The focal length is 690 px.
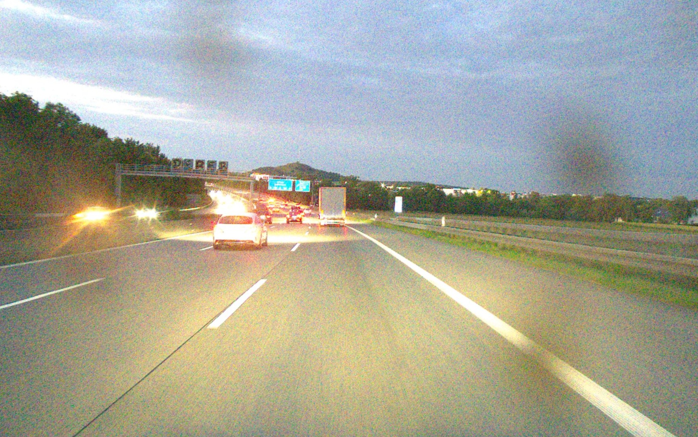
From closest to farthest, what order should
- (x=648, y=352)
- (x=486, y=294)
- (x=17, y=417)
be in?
1. (x=17, y=417)
2. (x=648, y=352)
3. (x=486, y=294)

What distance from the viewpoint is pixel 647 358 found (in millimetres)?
7396

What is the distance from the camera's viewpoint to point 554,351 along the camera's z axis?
7774 millimetres

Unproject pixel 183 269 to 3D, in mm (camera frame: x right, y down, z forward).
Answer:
(-4249, 1237, 17876)

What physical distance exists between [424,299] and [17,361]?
7.09 metres

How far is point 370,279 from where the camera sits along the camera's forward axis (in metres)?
15.8

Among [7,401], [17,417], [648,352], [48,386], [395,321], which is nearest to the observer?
[17,417]

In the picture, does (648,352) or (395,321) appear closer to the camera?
(648,352)

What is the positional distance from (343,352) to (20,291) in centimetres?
799

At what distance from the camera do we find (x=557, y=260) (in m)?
19.4

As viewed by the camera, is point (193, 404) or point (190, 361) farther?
point (190, 361)

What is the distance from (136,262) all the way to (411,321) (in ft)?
40.6

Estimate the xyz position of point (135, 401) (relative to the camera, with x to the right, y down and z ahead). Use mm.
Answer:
(-1705, 1394, 5584)

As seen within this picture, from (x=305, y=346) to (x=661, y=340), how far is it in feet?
14.3

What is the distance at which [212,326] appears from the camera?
30.2 feet

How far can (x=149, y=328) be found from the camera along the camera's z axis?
353 inches

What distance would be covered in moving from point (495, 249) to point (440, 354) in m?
19.3

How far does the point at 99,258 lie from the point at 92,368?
15962 mm

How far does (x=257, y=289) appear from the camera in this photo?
13.6m

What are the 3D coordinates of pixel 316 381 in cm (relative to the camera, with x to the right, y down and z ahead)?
(-29, 140, 629)

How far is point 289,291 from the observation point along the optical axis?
13.2 metres

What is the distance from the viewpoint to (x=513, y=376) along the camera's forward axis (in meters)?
6.52
